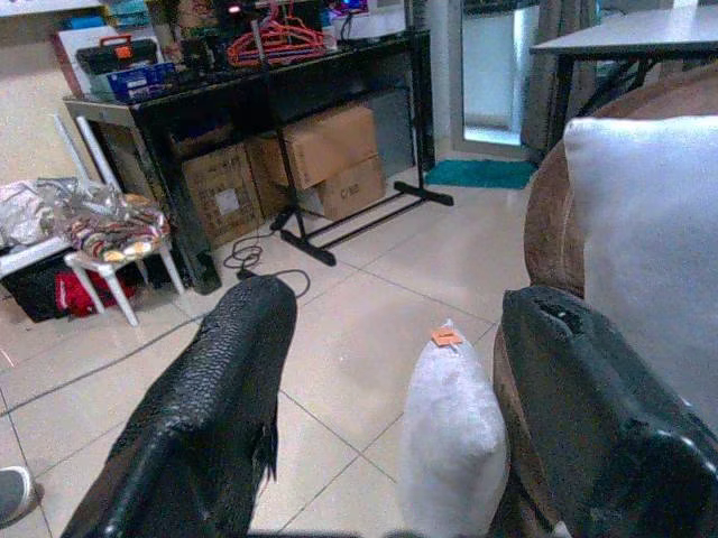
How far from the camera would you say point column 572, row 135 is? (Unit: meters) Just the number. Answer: 0.333
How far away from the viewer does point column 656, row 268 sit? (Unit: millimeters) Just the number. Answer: 263
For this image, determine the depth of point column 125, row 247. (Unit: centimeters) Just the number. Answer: 142.5
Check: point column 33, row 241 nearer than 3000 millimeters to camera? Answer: yes
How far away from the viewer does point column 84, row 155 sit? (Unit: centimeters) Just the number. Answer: 182.7
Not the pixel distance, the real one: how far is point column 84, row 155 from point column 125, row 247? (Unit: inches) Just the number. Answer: 26.6
